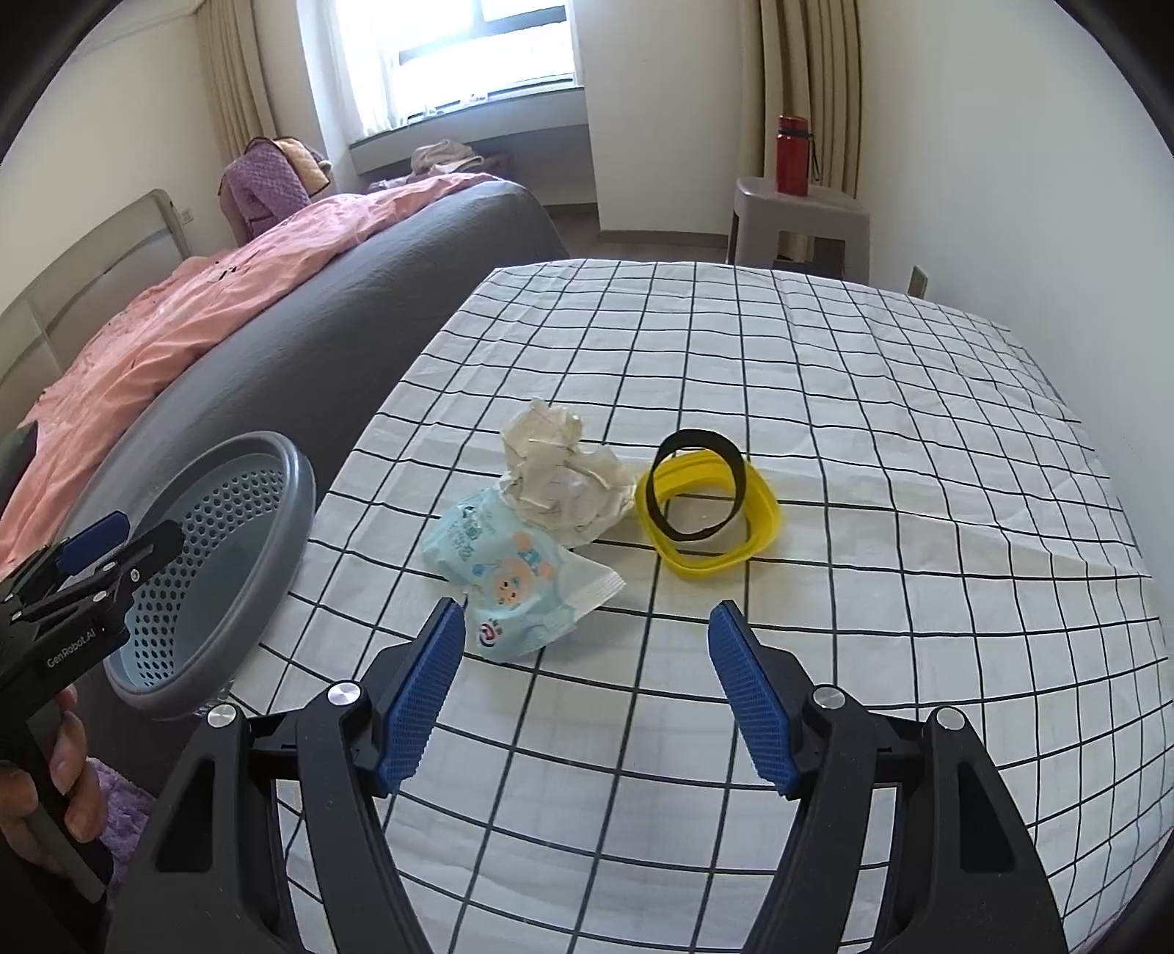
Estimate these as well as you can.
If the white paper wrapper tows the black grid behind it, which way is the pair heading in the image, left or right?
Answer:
left
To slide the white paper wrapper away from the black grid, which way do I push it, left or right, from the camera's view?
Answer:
left
